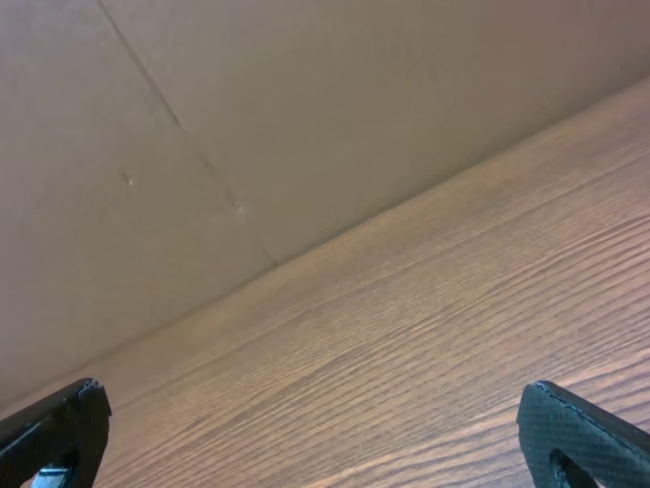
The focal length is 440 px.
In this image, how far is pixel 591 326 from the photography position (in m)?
0.305

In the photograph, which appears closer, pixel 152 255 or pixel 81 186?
pixel 81 186

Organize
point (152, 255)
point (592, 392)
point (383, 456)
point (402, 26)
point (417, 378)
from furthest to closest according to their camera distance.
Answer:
point (152, 255) > point (402, 26) > point (417, 378) > point (383, 456) > point (592, 392)

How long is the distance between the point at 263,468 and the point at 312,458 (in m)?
0.045

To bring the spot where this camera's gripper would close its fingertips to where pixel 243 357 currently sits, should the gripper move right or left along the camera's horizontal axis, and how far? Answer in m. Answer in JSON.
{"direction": "left", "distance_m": 0.090}

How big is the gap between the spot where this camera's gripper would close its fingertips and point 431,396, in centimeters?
25.3

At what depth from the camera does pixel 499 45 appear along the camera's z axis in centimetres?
54.5

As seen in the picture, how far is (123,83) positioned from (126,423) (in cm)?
39.8

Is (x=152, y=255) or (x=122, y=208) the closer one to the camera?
(x=122, y=208)

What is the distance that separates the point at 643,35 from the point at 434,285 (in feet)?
1.457

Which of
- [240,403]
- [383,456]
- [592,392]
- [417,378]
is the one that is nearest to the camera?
[592,392]

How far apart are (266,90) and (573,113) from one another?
0.410 metres

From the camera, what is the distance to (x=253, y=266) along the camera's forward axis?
0.659m

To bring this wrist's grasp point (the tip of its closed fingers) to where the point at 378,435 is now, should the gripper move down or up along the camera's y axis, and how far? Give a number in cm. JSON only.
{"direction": "down", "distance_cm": 10.3}

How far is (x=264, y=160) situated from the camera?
58.0cm

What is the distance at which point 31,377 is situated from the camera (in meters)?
0.716

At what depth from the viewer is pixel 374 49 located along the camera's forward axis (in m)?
0.529

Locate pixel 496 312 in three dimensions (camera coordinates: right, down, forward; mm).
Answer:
(139, 55, 360)

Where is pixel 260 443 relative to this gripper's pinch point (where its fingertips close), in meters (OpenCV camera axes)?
(-0.051, 0.134, 0.273)

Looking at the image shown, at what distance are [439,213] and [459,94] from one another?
6.27 inches

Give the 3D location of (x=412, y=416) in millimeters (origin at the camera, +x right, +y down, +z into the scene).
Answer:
(62, 123, 315)

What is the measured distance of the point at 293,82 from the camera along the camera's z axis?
53.5 centimetres

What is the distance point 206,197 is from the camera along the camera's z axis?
595 millimetres

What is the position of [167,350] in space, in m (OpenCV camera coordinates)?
(-0.221, 0.149, 0.609)

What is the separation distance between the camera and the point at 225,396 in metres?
0.449

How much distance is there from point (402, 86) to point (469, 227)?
7.92 inches

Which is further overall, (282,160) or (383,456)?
(282,160)
